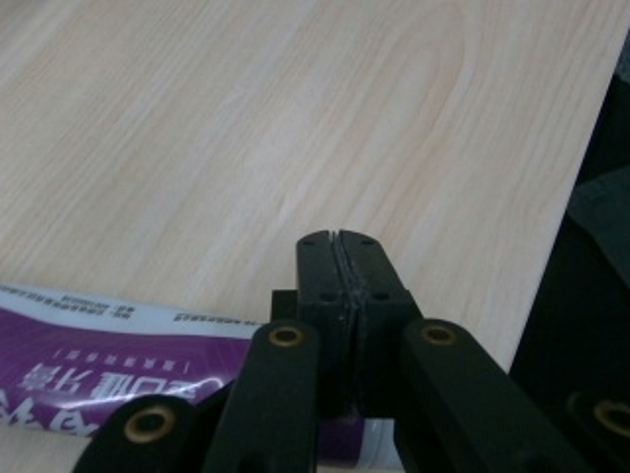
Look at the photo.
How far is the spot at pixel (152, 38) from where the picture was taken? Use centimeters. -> 15.7cm
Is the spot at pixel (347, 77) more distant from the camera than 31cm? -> No
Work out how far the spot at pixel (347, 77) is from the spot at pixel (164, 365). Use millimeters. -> 115mm
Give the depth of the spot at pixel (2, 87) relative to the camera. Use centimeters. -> 14.8cm
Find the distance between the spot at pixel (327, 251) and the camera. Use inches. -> 3.8in
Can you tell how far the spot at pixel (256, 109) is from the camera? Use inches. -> 5.8in
